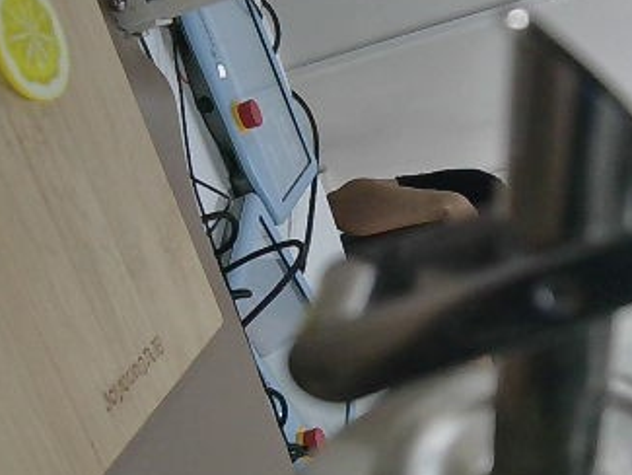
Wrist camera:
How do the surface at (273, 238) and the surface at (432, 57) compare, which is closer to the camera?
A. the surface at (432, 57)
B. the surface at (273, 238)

B. the surface at (273, 238)

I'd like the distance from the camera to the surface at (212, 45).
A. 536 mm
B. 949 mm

B. 949 mm

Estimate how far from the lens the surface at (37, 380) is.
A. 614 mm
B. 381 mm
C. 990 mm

B. 381 mm

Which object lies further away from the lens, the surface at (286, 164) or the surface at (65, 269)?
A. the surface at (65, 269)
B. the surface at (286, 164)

B. the surface at (286, 164)

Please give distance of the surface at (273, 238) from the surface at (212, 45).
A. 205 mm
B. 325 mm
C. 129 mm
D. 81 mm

A. 205 mm

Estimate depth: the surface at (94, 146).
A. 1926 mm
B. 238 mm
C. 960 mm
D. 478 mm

D. 478 mm

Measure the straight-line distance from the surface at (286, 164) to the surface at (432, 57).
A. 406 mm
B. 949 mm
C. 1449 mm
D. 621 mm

C. 1449 mm

